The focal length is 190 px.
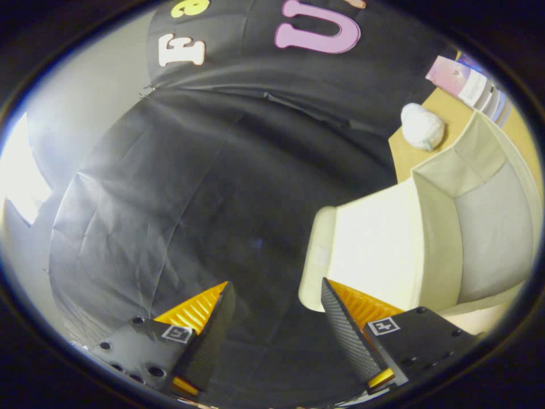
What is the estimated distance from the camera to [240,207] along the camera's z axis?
51.4 cm

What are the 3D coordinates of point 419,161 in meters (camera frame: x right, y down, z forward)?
(0.436, -0.156, 0.415)

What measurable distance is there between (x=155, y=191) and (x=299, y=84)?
0.716 metres

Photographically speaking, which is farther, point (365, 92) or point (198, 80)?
point (198, 80)

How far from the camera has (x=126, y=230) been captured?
426 mm

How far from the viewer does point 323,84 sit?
58.9 cm

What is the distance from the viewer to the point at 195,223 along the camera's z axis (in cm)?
47.3

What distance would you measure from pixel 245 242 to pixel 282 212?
0.474ft

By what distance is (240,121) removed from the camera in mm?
639

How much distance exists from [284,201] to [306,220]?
9.2 cm

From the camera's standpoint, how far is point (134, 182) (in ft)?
1.571

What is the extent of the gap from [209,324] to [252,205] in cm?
45.6

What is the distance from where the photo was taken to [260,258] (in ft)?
1.549

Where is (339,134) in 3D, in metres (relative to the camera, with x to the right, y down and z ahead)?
(0.291, -0.355, 0.725)

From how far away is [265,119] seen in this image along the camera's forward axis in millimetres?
673

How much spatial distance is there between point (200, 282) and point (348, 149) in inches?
29.75

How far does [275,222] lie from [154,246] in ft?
1.166

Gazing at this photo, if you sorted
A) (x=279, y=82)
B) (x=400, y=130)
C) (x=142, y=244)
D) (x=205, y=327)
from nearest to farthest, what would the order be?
(x=205, y=327), (x=142, y=244), (x=400, y=130), (x=279, y=82)

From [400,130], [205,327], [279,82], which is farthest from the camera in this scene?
[279,82]

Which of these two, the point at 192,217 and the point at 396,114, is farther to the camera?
the point at 396,114

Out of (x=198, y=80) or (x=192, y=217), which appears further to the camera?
(x=198, y=80)

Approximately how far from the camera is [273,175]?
568 mm

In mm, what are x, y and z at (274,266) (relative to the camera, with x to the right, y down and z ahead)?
(5, 188, 471)
